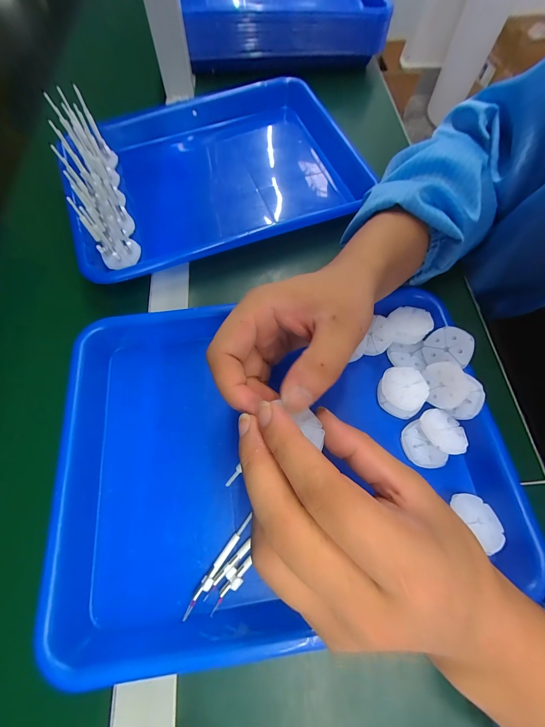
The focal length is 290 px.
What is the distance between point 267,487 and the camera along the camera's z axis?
12.4cm

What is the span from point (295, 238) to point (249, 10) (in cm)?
33.3

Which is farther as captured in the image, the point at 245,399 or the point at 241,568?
the point at 241,568

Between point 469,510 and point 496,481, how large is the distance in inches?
1.36

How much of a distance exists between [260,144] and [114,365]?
0.347 meters

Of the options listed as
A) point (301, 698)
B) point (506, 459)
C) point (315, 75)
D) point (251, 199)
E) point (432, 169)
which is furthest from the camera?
point (315, 75)

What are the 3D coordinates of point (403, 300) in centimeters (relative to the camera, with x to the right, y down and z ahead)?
(12.4, -6.0, 27.7)

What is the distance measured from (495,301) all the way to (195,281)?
31.6 centimetres

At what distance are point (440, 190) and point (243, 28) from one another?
0.404 meters

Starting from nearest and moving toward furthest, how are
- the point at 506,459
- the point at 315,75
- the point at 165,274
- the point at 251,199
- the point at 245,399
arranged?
the point at 245,399, the point at 506,459, the point at 165,274, the point at 251,199, the point at 315,75

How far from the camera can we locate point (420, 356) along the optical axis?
0.872ft

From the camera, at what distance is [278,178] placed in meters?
0.365

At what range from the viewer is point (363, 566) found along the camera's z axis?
0.362ft

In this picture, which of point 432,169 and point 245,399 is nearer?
point 245,399

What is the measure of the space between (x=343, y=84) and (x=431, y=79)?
5.924ft

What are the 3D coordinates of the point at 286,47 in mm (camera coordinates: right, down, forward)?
(20, -465, 433)

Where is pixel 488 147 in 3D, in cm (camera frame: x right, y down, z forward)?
(18.5, -18.5, 25.5)

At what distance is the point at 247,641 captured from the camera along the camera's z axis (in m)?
0.173

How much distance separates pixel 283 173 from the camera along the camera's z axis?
0.370 m

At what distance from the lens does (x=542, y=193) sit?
8.79 inches

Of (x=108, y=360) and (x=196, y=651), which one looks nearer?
(x=196, y=651)

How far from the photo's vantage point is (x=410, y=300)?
0.276m

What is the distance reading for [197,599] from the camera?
19.2 cm
